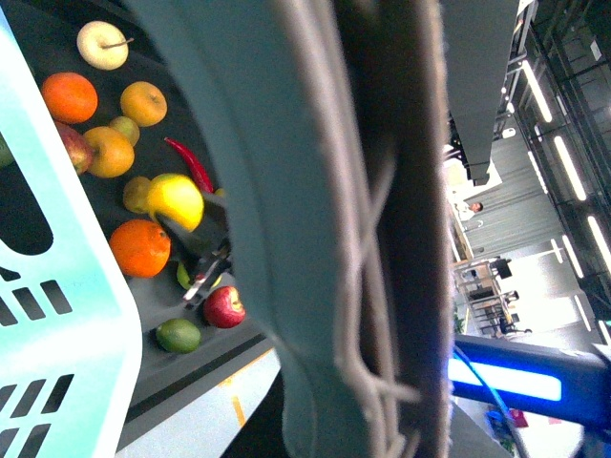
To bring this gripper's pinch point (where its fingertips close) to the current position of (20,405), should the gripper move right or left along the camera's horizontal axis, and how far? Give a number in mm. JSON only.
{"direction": "left", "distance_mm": 150}

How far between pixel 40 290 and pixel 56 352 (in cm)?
3.7

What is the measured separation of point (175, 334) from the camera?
607mm

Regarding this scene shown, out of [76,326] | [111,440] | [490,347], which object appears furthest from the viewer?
[490,347]

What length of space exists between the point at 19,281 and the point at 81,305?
1.32 inches

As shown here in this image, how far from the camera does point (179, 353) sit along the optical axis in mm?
621

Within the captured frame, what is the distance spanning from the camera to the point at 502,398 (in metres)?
0.302

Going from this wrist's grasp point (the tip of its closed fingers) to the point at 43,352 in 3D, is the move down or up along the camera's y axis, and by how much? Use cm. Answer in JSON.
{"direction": "down", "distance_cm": 4.4}

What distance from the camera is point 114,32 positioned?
0.662 m

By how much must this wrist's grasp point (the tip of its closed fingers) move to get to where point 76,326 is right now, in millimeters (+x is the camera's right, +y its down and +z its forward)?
(-141, 33, 117)

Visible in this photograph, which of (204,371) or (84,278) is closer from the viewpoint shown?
(84,278)

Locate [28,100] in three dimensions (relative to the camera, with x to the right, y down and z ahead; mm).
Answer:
(-130, -62, 178)

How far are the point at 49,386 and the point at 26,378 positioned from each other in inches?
2.52

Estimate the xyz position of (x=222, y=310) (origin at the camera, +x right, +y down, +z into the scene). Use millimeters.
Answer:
(-150, 143, 701)

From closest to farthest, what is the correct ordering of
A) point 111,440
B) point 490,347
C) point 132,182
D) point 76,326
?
point 111,440
point 76,326
point 490,347
point 132,182

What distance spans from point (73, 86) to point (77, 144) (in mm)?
105

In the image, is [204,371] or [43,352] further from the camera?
[204,371]

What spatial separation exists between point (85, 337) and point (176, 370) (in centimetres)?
44.9

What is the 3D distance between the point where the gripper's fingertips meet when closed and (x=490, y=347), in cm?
26.8

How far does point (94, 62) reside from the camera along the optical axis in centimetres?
65.8

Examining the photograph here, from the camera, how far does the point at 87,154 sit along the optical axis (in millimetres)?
535

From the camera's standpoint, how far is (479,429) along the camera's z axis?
6.2 centimetres

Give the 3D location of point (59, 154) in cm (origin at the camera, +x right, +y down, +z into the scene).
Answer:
(-11.6, -3.8, 17.9)

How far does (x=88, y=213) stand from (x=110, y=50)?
0.600 metres

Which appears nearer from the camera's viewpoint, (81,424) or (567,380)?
(81,424)

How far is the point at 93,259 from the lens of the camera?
0.648 ft

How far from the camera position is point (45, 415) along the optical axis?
191mm
